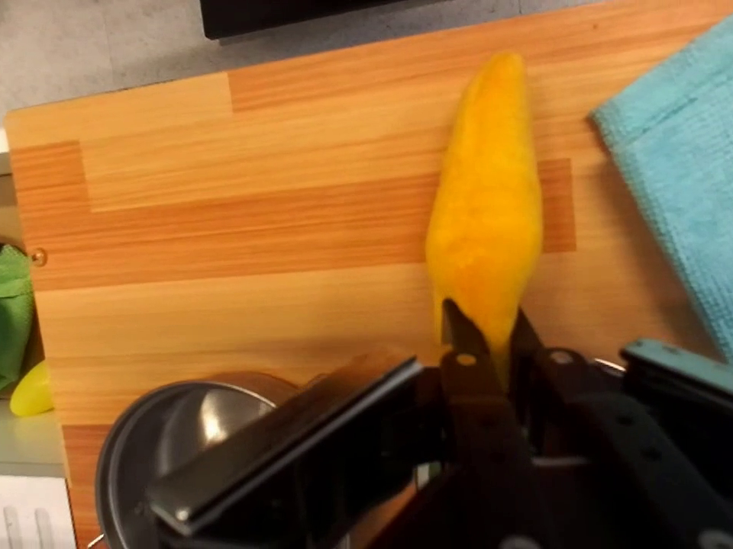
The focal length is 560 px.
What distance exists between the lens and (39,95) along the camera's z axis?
3.026 feet

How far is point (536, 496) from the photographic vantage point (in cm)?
7.6

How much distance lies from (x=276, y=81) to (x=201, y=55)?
0.703 meters

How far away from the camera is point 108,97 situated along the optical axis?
228 millimetres

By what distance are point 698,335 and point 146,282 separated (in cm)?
20.6

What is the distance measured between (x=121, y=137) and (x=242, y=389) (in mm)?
112

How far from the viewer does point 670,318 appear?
0.178 meters

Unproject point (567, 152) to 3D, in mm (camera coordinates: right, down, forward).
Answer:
(66, -40, 181)

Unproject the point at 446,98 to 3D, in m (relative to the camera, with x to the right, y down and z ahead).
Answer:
(0.027, -0.060, 0.190)

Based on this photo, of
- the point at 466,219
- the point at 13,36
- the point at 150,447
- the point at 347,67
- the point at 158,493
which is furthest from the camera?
the point at 13,36

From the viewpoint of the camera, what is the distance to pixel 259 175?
8.40 inches

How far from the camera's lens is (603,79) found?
0.576ft

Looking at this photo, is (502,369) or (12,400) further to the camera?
(12,400)

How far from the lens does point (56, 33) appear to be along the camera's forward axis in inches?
35.24

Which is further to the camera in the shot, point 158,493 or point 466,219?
point 466,219

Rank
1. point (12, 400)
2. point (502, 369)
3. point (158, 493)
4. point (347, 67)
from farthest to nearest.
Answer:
point (12, 400), point (347, 67), point (502, 369), point (158, 493)

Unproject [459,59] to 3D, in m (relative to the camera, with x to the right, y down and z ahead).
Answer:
(0.031, -0.073, 0.188)

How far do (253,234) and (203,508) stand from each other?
5.63 inches

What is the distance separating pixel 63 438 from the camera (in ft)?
0.845

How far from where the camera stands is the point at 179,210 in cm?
22.5

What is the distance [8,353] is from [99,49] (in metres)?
0.670

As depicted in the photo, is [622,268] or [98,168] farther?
[98,168]

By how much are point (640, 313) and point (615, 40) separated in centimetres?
8.8
